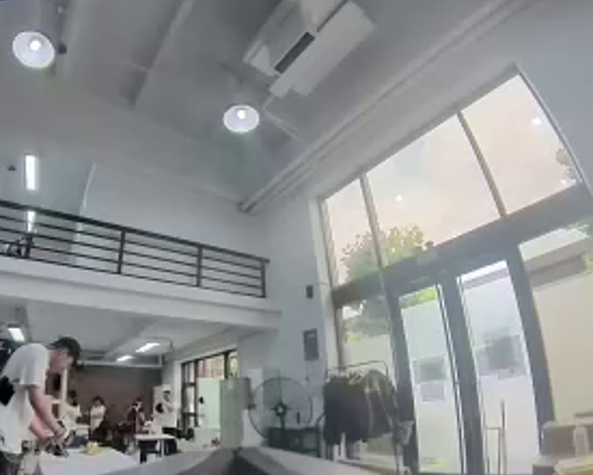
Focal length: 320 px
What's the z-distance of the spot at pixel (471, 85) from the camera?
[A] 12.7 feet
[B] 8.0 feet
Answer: [A]
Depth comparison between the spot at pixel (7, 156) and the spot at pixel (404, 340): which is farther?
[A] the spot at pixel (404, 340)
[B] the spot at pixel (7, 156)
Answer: [B]
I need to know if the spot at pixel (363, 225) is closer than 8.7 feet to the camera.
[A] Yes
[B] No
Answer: [B]
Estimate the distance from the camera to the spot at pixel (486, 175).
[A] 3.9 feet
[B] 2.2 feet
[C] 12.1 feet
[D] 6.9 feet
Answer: [C]
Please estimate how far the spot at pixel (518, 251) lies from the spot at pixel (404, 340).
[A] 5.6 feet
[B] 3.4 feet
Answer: [A]
